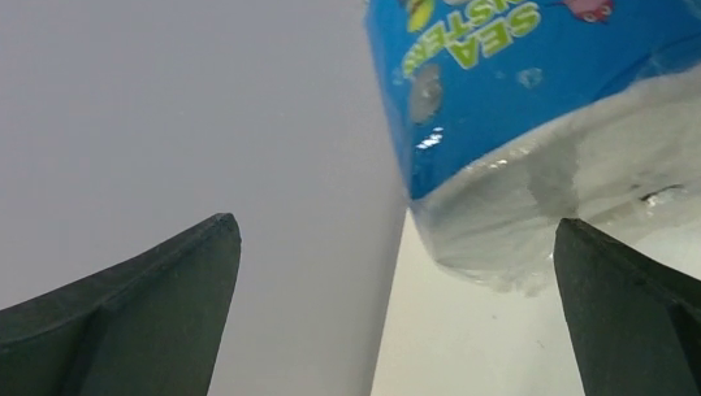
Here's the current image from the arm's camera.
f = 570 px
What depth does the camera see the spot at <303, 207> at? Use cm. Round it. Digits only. 44
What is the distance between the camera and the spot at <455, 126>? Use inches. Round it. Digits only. 5
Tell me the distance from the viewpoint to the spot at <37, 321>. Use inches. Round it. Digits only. 3
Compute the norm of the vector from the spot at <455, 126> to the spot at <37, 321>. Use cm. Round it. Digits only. 8
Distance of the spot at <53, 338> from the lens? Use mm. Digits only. 76
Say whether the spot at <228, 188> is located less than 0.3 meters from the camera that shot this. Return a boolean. False
